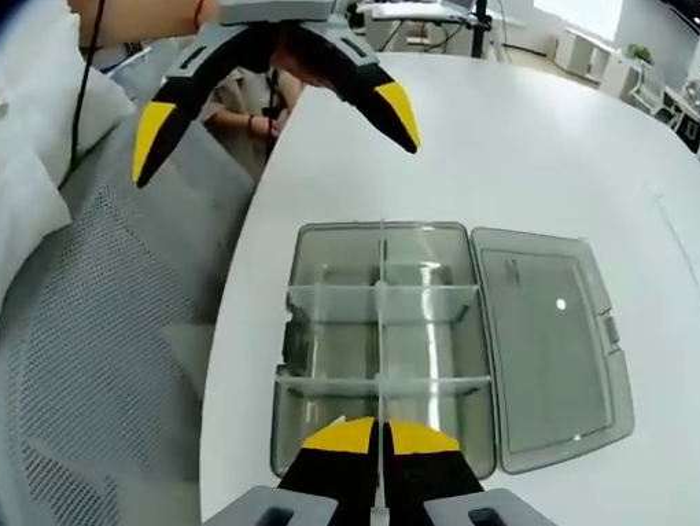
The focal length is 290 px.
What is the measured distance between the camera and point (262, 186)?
1.007 feet

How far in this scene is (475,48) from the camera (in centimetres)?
67.2

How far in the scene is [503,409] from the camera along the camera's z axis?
0.131 m

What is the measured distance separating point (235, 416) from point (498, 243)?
0.747 feet

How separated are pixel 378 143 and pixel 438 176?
0.090 meters

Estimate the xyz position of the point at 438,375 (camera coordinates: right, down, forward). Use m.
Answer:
(0.058, 0.074, 0.175)

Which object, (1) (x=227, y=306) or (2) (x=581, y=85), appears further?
(2) (x=581, y=85)

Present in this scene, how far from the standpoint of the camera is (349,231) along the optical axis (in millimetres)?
197

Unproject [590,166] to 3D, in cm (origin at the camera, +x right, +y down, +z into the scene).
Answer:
(33.0, -14.8, 28.9)

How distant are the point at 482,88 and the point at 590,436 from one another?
544 millimetres

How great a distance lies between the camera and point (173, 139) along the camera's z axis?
13.0 cm

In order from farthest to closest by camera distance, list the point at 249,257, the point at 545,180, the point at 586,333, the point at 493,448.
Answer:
the point at 545,180
the point at 249,257
the point at 586,333
the point at 493,448

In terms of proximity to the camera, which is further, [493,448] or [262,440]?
[262,440]

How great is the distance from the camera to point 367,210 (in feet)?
0.872

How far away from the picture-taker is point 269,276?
23.7 centimetres

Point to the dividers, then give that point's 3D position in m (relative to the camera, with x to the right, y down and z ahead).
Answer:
[380,302], at (0.019, 0.024, 0.176)

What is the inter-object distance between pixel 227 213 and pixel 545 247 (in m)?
0.293

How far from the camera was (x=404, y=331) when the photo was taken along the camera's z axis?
19.6cm
